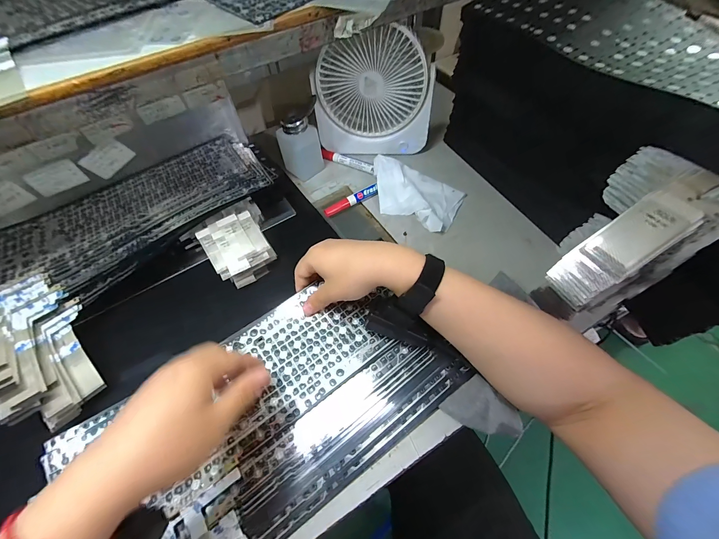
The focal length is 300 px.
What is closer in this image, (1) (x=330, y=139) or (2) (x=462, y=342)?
(2) (x=462, y=342)

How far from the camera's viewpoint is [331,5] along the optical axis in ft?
0.996

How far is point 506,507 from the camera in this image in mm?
510

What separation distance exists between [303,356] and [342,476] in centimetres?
12.4

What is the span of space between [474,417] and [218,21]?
1.537 feet

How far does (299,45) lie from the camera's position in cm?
32.2

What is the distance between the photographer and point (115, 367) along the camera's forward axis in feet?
1.193

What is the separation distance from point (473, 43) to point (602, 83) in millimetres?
193

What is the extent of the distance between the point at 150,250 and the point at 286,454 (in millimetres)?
300

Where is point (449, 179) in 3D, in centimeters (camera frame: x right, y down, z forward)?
(15.8, -15.7, 53.1)

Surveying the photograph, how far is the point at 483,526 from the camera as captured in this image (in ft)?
1.614

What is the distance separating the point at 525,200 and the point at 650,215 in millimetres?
218

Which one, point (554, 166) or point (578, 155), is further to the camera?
point (554, 166)

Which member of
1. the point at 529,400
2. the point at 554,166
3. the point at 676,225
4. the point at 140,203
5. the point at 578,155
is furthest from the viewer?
the point at 140,203

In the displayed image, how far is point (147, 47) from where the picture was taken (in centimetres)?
26.8

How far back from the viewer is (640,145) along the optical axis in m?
0.285

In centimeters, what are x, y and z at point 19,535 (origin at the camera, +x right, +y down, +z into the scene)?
(-17.2, 13.4, 15.3)

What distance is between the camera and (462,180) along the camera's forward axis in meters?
0.523

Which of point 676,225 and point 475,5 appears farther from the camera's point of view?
point 475,5

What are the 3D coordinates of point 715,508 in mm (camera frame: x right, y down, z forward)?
(217, 145, 185)

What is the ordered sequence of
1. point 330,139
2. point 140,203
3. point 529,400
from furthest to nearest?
point 330,139 > point 140,203 > point 529,400

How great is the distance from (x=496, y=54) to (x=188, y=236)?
1.600 ft

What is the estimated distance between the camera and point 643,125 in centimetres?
27.8
